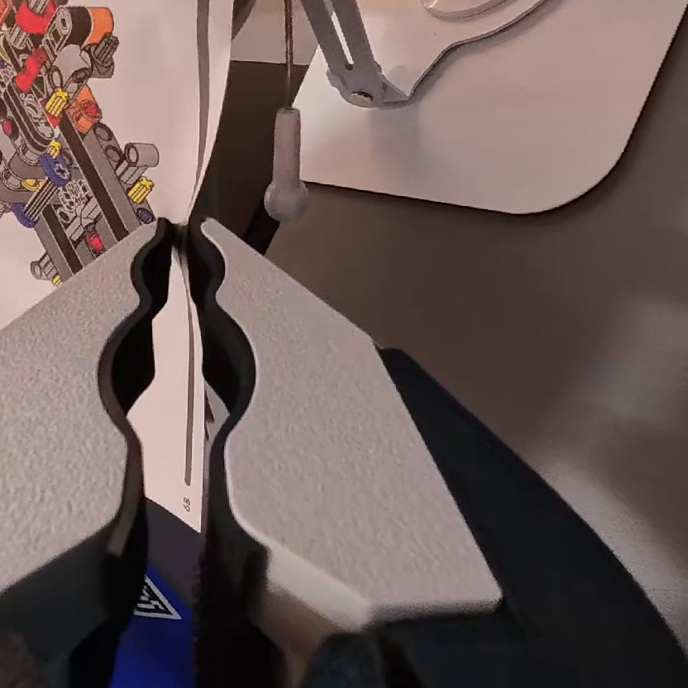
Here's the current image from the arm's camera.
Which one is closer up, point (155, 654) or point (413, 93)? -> point (155, 654)
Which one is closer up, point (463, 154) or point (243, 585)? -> point (243, 585)
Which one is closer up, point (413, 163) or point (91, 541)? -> point (91, 541)
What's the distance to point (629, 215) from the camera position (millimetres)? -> 255
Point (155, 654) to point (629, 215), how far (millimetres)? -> 228
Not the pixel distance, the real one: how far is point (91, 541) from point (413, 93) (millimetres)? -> 286
